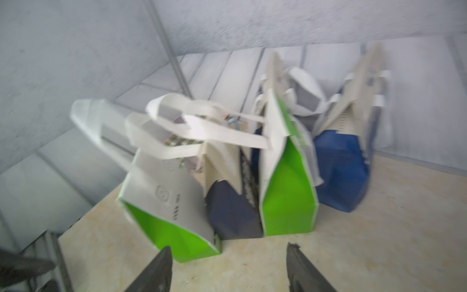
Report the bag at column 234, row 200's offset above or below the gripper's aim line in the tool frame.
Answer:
down by 10.2 centimetres
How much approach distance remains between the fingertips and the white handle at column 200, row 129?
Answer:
about 13.4 centimetres
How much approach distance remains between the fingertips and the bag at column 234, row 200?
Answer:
about 15.7 centimetres
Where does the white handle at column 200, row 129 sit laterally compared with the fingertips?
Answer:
left by 4.0 centimetres
